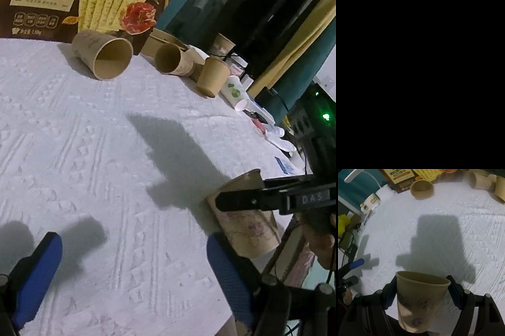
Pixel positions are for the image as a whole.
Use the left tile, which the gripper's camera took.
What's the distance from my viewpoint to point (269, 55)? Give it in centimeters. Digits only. 102.1
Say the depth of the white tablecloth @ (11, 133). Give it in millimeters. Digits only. 163
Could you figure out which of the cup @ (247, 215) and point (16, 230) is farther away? cup @ (247, 215)
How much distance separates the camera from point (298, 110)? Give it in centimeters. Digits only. 20.7
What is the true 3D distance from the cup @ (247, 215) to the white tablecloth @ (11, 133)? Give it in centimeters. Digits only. 24.6
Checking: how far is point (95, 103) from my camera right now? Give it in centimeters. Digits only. 26.2
